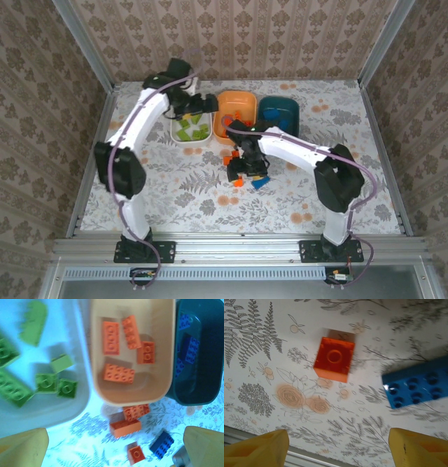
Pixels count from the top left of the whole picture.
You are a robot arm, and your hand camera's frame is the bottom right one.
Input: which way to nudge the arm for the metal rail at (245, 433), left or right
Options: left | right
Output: left
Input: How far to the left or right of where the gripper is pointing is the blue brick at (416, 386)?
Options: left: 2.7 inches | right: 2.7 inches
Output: right: 2.7 inches
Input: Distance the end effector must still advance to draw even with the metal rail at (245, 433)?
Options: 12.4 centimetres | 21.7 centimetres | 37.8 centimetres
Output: 12.4 centimetres
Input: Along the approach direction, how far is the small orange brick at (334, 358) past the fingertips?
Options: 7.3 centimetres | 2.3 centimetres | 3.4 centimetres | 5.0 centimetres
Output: 5.0 centimetres
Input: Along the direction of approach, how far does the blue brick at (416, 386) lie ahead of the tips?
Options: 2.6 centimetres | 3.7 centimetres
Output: 3.7 centimetres
